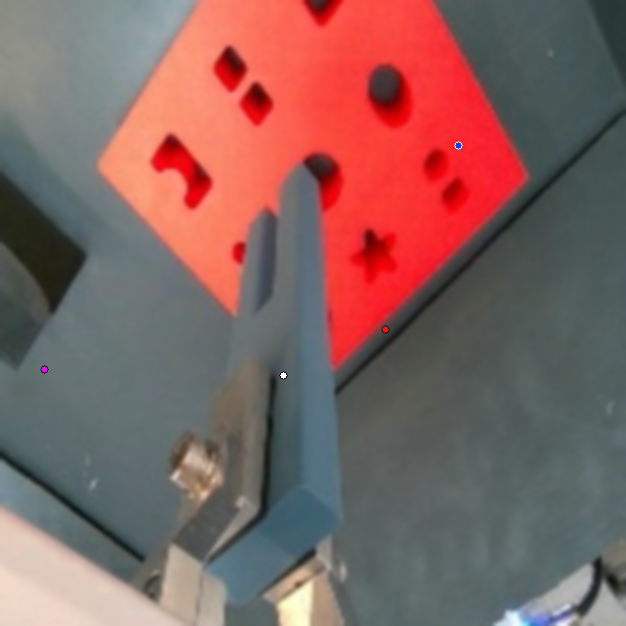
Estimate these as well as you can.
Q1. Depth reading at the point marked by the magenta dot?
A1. 0.487 m

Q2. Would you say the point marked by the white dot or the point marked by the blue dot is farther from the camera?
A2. the point marked by the blue dot

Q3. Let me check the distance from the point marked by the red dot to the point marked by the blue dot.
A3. 0.165 m

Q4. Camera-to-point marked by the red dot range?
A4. 0.476 m

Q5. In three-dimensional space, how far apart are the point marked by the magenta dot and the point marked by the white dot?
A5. 0.435 m

